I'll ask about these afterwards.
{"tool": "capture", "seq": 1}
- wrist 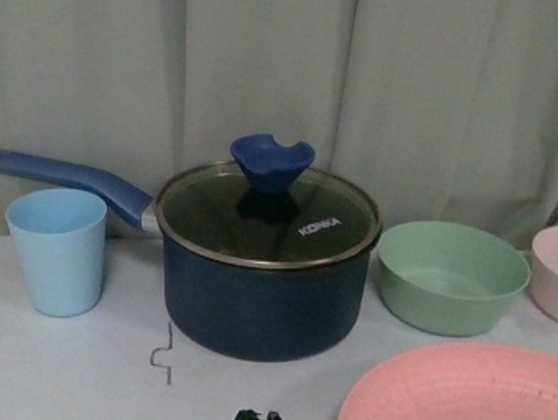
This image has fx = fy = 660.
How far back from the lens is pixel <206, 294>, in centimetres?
Somewhere near 45.5 centimeters.
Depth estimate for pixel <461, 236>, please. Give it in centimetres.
Pixel <461, 236> sits about 59.8 centimeters away.
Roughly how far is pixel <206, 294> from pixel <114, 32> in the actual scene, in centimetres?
Looks like 21.3 centimeters.
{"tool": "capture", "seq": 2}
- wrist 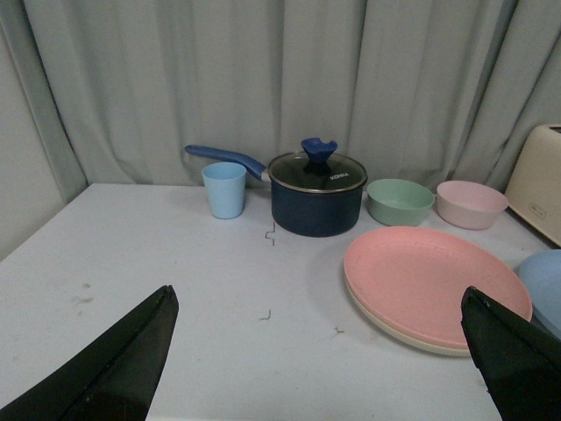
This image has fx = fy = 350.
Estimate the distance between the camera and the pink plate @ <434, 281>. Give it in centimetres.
47.6 centimeters or so.
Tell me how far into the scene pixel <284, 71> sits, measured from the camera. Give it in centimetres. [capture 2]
It's about 57.5 centimeters away.
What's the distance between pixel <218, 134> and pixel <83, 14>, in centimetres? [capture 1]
The distance is about 14.2 centimeters.
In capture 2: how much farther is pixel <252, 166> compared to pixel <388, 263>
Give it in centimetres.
by 11.8 centimeters
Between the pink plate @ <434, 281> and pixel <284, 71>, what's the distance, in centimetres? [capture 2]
I'd say 39.8 centimeters.
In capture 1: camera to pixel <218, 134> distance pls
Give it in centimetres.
It's roughly 55.6 centimeters from the lens.
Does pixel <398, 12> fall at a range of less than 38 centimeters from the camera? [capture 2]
no
